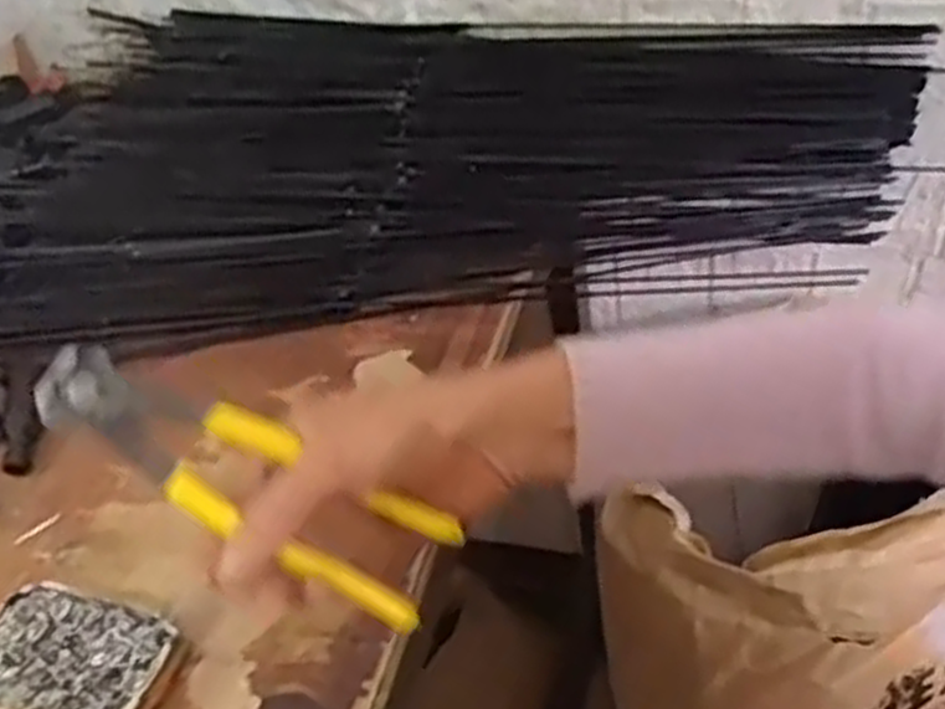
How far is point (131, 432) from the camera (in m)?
0.382
